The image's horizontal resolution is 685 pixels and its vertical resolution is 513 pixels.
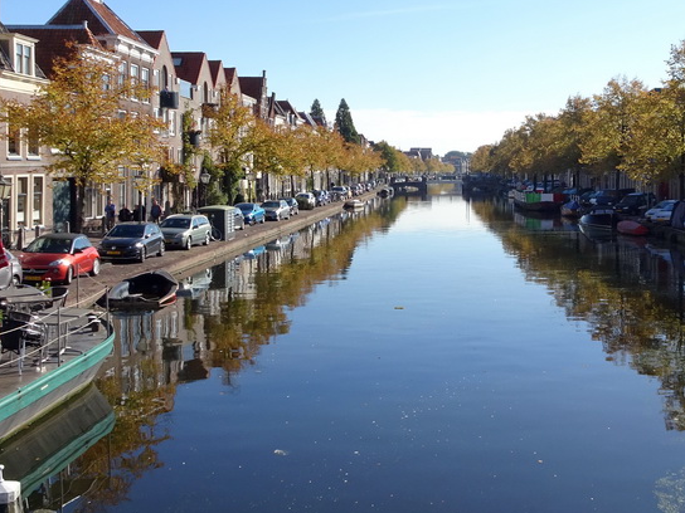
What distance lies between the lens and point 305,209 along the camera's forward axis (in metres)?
76.8

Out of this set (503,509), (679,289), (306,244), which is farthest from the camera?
(306,244)

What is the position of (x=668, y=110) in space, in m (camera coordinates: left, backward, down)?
(-20.58, -54.66, -9.27)

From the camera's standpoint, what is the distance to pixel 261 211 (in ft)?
196

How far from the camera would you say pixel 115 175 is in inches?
1377

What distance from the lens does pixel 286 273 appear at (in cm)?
3509

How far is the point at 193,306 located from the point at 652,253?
2575cm

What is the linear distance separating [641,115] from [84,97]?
40.0 meters

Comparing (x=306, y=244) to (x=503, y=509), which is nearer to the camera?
(x=503, y=509)

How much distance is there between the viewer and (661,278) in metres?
33.1

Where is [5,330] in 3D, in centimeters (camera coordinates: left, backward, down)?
(567, -1606, 122)

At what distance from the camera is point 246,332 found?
22409 mm

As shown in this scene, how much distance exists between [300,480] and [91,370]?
6304mm

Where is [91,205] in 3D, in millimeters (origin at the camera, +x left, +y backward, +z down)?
(12970, -48420, -2719)

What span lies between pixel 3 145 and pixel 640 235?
115 ft

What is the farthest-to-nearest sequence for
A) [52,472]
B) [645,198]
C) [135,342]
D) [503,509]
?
[645,198] → [135,342] → [52,472] → [503,509]

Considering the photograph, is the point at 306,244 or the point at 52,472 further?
the point at 306,244

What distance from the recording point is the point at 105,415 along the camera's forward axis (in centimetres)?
1535

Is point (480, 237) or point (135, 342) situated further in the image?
point (480, 237)

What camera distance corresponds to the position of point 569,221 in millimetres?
69833

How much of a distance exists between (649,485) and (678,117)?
157ft

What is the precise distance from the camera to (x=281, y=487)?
11.6 meters

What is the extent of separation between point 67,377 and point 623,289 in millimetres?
20232
